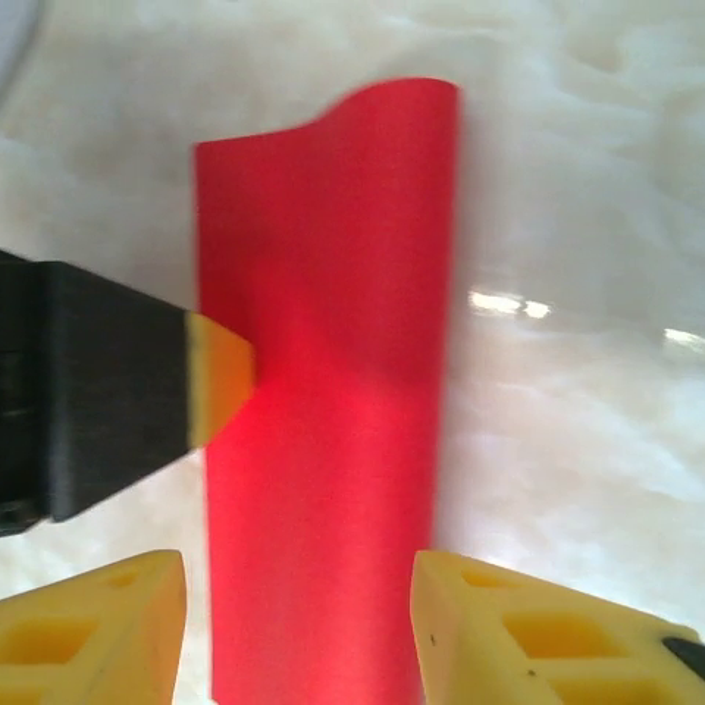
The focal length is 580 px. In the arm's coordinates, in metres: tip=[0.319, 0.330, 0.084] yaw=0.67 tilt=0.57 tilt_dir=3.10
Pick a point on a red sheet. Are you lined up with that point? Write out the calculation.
Red sheet: at (328, 213)
Going straight down, the gripper lands at: (407, 472)
Offset right in the image ≈ -0.022 m
Offset up in the image ≈ 0.069 m
Image right, in the arm's axes = (cos(yaw), sin(yaw)) = (cos(0.67), sin(0.67)) = (0.784, 0.621)
Image up, in the arm's axes = (-sin(yaw), cos(yaw)) = (-0.621, 0.784)
Move = offset right * image right + offset up * image up = -0.022 * (0.784, 0.621) + 0.069 * (-0.621, 0.784) = (-0.060, 0.040) m
New position = tip + move = (0.319, 0.330) + (-0.060, 0.040) = (0.259, 0.370) m
Distance to move = sqrt((-0.060)^2 + 0.040^2) = 0.072 m
Lined up (within 0.02 m)? 0.072 >= 0.02, so no
